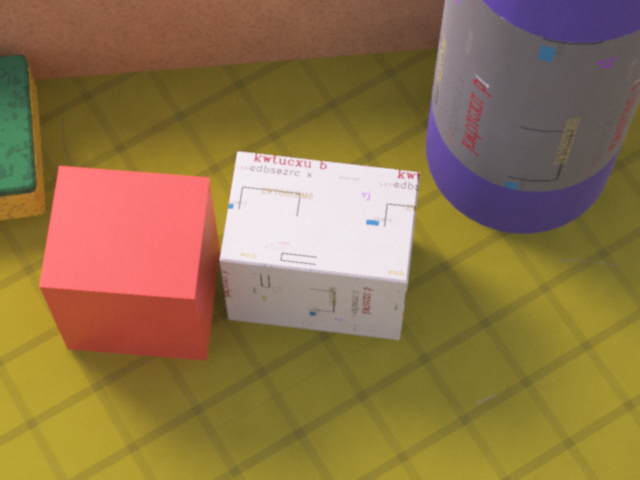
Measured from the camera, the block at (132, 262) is 0.548 metres away.
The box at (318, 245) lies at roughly 0.556 metres from the camera.
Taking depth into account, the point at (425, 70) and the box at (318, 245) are 0.130 metres apart.
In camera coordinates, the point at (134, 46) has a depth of 0.634 metres.
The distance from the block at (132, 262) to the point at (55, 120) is 0.120 metres.
